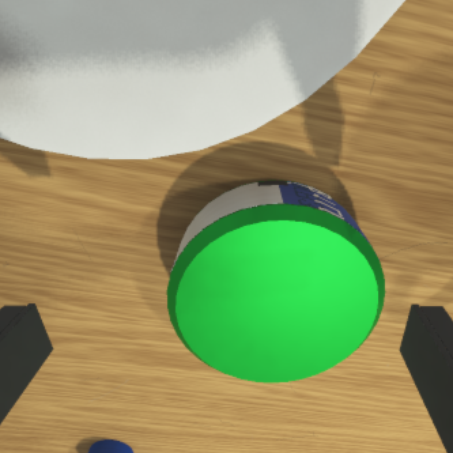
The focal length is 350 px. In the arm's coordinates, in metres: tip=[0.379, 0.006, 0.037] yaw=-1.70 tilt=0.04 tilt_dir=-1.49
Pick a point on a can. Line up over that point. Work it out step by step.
Can: at (274, 283)
Where the gripper would land: (228, 263)
Error right in the picture ≈ 0.016 m
Error up in the picture ≈ -0.009 m
Picture right, in the arm's axes = (cos(yaw), sin(yaw)) = (cos(-1.70), sin(-1.70)) = (-0.129, -0.992)
Picture up, in the arm's axes = (-sin(yaw), cos(yaw)) = (0.992, -0.129)
Move = error right · picture right + error up · picture up = 0.016 · (-0.129, -0.992) + (-0.009) · (0.992, -0.129) = (-0.011, -0.015) m
Goal = tip + move = (0.379, 0.006) + (-0.011, -0.015) = (0.368, -0.009) m
Length of the move = √((-0.011)² + (-0.015)²) = 0.019 m
Lined up already (within 0.02 m)? 0.019 < 0.02, so yes
